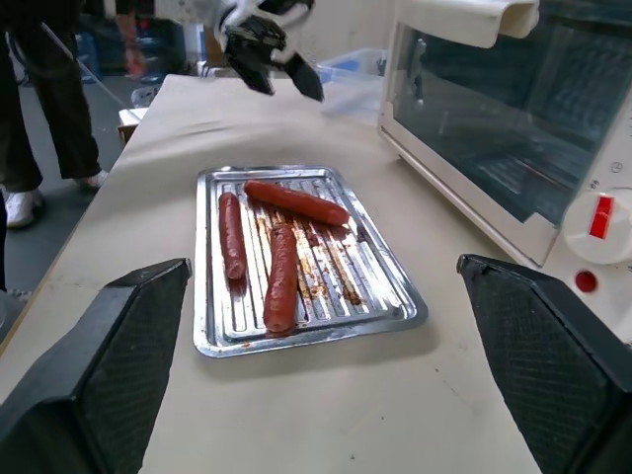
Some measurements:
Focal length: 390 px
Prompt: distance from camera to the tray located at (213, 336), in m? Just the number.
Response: 0.229

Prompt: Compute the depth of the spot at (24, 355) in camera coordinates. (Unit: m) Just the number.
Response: 0.218

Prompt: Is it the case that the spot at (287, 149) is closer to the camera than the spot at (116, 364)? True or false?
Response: false

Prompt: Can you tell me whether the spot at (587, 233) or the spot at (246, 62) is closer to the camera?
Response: spot at (587, 233)

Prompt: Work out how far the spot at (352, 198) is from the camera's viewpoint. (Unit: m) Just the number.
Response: 0.379

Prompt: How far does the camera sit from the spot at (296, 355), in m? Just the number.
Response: 0.232

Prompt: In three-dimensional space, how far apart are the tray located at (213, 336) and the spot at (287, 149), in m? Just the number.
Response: 0.301

